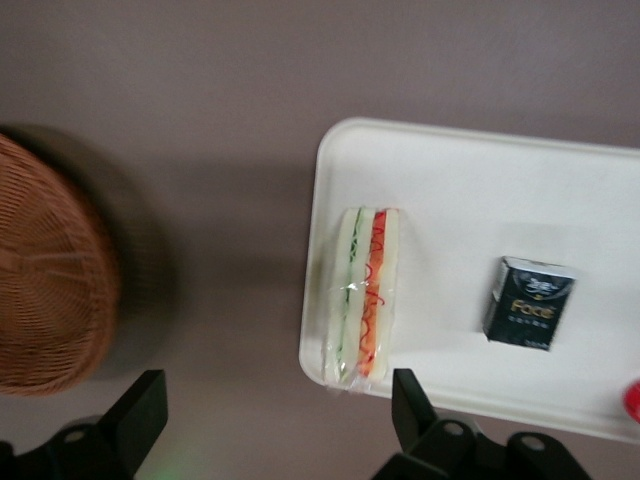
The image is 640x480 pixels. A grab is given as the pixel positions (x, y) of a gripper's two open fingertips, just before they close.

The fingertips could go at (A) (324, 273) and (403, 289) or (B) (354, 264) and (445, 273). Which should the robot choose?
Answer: A

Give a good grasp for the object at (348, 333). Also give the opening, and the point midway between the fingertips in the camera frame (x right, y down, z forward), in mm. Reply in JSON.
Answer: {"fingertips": [[318, 295], [405, 307]], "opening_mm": 74, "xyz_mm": [33, 47, 328]}

